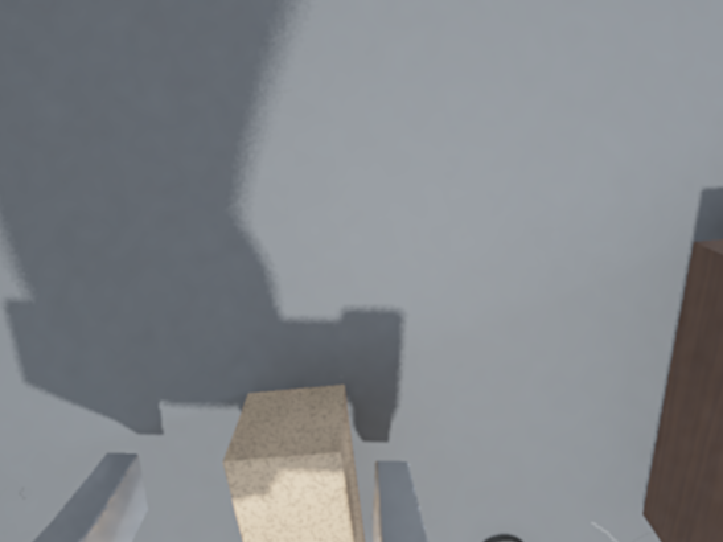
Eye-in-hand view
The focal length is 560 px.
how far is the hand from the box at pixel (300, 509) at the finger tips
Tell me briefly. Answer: roughly 1.5 cm
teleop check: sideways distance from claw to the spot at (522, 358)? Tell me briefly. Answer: About 8.3 cm right.
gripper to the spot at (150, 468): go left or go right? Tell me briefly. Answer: Left, as far as I can tell.
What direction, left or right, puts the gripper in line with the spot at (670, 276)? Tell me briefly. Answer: Looks like right.
